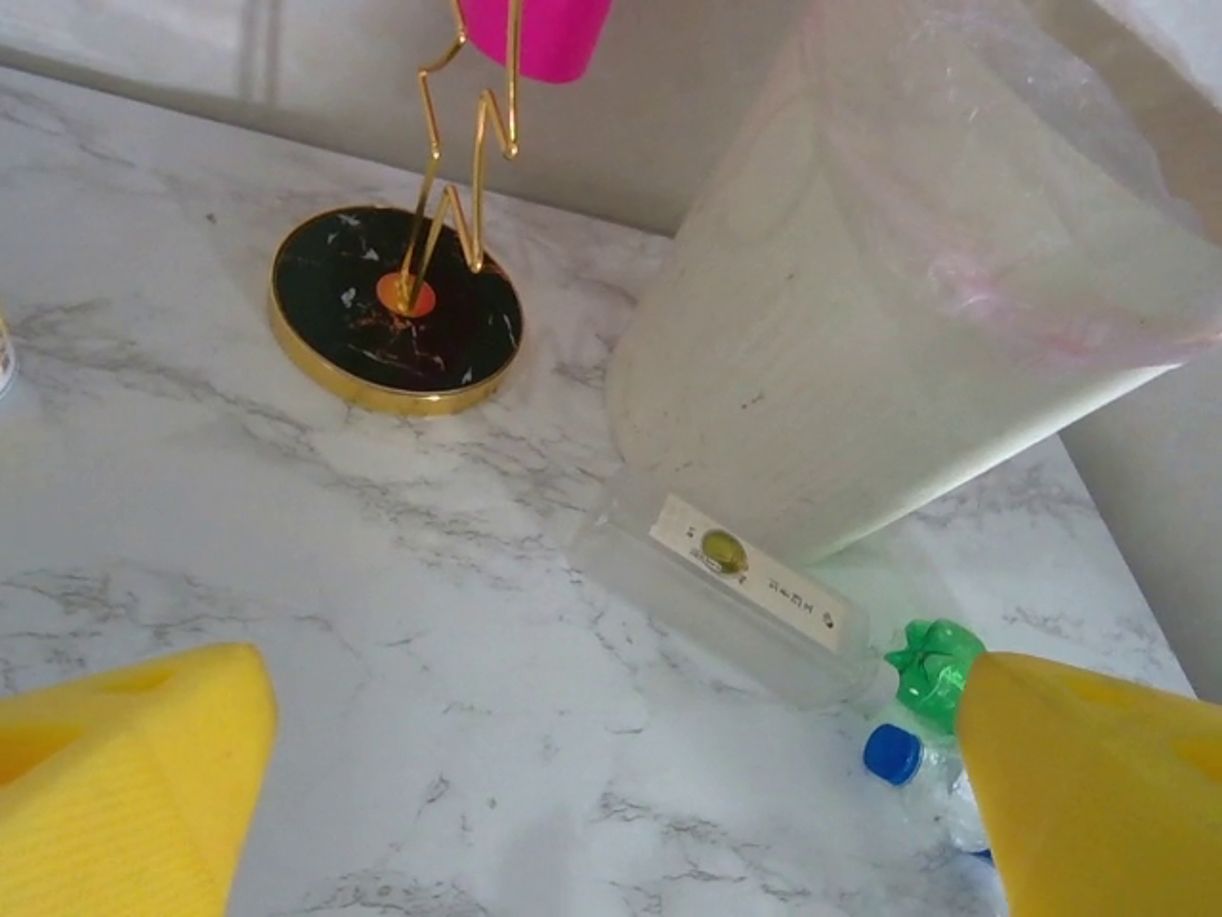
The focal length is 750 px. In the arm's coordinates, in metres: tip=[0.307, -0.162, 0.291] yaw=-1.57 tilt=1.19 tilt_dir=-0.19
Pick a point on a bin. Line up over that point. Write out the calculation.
Bin: at (898, 325)
Where the gripper would land: (318, 894)
Error right in the image ≈ 0.158 m
Error up in the image ≈ 0.195 m
Image right, in the arm's axes = (cos(yaw), sin(yaw)) = (cos(-1.57), sin(-1.57)) = (0.001, -1.000)
Image up, in the arm's axes = (-sin(yaw), cos(yaw)) = (1.000, 0.001)
Move = error right × image right + error up × image up = 0.158 × (0.001, -1.000) + 0.195 × (1.000, 0.001) = (0.195, -0.158) m
Target = tip + move = (0.307, -0.162) + (0.195, -0.158) = (0.502, -0.320) m
Distance to move = √(0.195² + (-0.158)²) = 0.251 m
Lined up before the move (within 0.02 m)? 0.251 ≥ 0.02, so no
